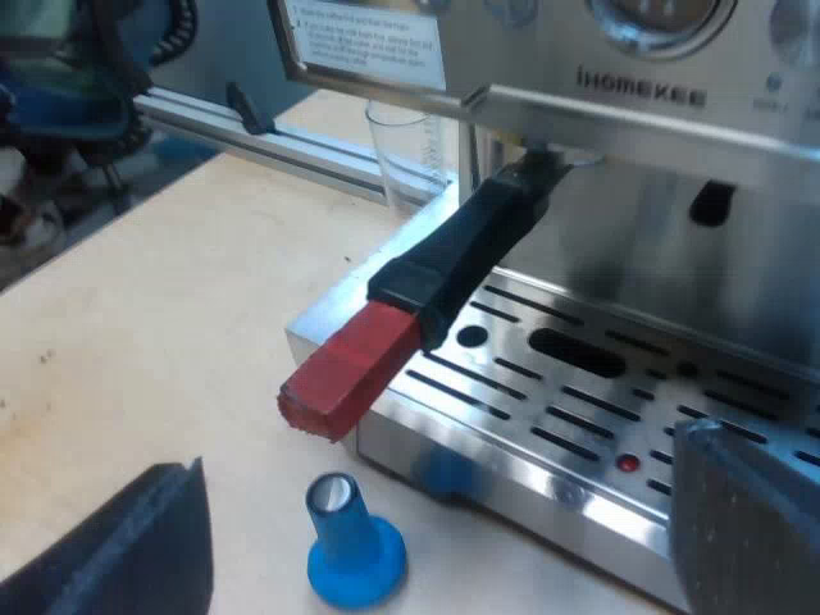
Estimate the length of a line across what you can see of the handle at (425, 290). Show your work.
Real size: about 2.9 cm
Edges: (390, 261), (456, 316)
Size in pixels = sqrt((456 - 390)^2 + (316 - 261)^2) = 86 px
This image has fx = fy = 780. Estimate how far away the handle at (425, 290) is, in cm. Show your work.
Distance = focal length * real size / size in pixels = 780 * 2.9 / 86 = 26.3 cm
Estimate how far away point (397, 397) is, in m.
0.41
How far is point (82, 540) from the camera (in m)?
0.08
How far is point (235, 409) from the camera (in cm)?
50.1
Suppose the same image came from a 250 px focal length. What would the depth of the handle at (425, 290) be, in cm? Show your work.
Distance = focal length * real size / size in pixels = 250 * 2.9 / 86 = 8.4 cm
